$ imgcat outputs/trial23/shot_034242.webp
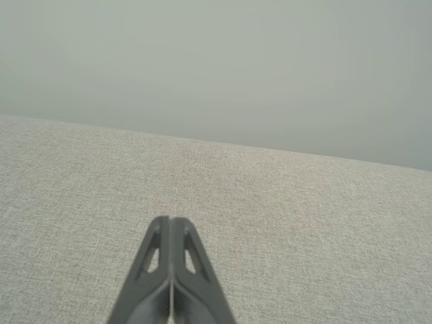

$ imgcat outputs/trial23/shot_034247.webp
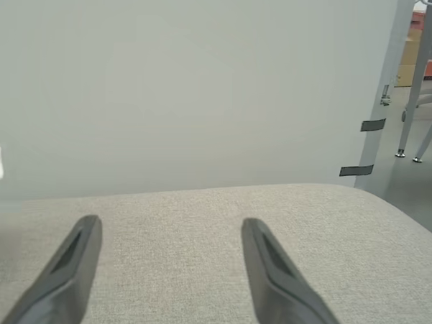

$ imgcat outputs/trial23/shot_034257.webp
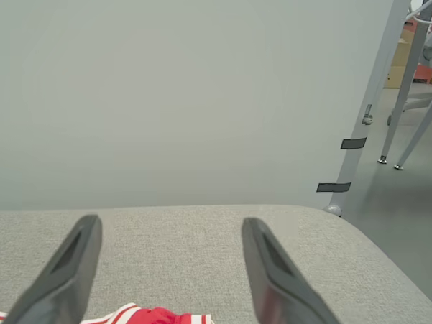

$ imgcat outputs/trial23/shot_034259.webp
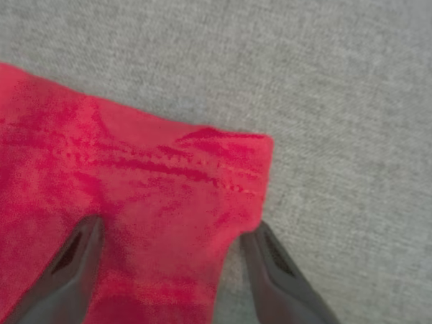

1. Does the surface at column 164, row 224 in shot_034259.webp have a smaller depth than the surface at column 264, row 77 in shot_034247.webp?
yes
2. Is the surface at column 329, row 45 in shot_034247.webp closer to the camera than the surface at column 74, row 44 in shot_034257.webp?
no
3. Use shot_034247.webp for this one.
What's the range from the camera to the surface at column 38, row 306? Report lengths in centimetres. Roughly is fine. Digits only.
7
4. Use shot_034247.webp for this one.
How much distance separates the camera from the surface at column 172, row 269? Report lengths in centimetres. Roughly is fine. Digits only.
31
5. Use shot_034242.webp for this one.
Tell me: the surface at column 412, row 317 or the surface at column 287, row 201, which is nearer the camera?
surface at column 412, row 317
